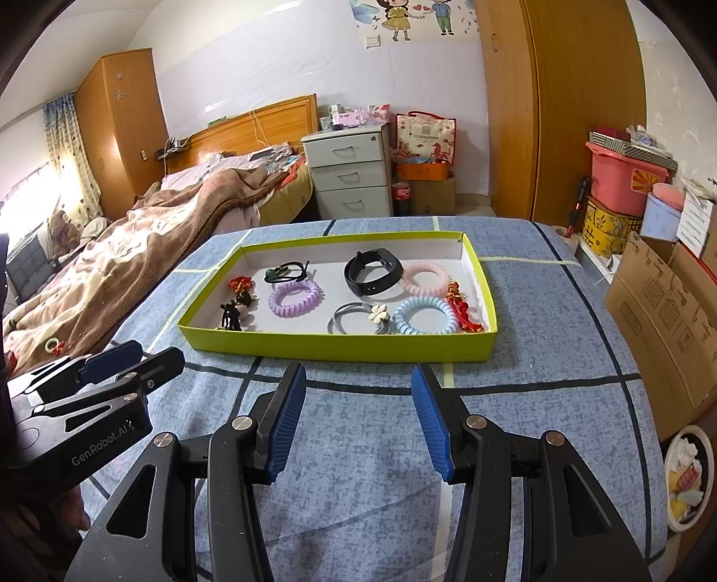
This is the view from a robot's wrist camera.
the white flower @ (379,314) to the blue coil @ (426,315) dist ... 4.3 cm.
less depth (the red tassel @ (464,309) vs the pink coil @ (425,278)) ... The red tassel.
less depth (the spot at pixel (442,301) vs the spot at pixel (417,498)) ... The spot at pixel (417,498).
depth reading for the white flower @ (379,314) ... 22.4 cm.
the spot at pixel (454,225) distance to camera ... 35.7 cm.
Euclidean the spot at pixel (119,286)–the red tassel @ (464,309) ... 78.1 cm.
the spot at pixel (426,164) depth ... 137.6 cm.
